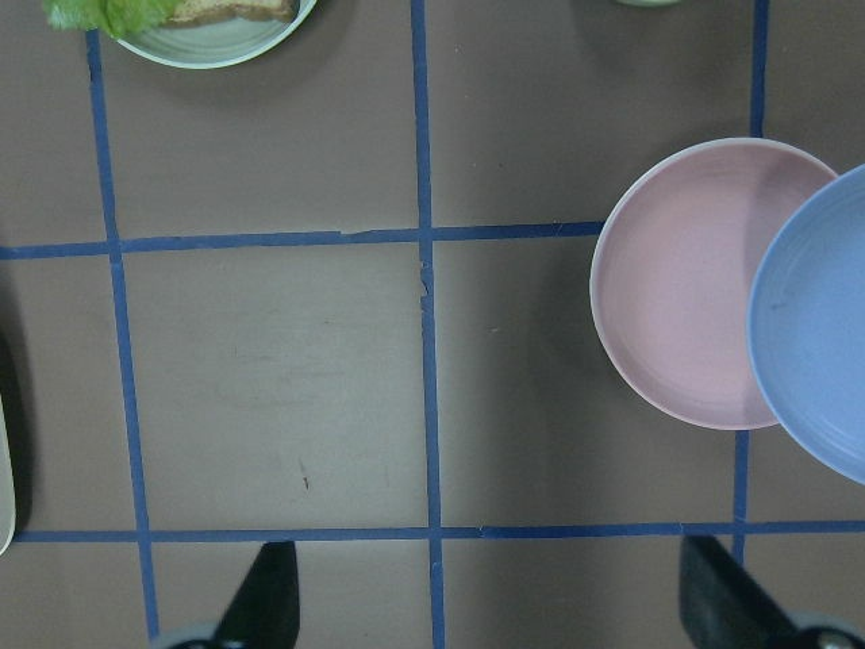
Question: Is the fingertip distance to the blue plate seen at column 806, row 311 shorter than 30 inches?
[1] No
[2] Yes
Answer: [2] Yes

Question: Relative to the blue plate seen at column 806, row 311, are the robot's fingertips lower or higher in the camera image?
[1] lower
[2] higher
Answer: [1] lower

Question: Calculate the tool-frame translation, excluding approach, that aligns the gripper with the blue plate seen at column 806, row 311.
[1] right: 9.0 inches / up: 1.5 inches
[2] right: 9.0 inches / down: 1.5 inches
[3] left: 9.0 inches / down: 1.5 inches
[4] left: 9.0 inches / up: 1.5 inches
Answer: [1] right: 9.0 inches / up: 1.5 inches

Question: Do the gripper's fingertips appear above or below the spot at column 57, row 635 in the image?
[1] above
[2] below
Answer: [1] above

